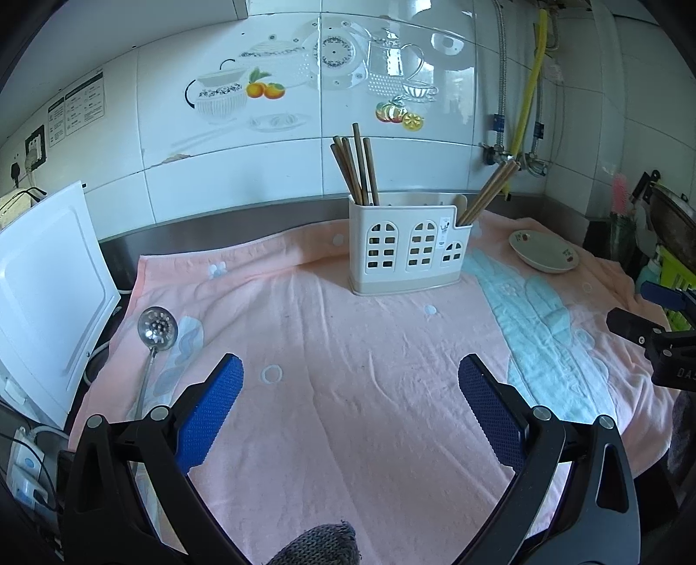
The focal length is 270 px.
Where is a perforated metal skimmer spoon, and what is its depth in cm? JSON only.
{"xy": [158, 330], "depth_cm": 29.5}
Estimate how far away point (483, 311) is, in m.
0.376
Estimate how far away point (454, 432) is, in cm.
22.2
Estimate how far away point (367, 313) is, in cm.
37.6
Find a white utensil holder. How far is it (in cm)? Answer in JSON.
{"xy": [407, 244], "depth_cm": 37.2}
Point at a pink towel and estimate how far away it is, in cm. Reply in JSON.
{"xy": [351, 420], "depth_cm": 23.9}
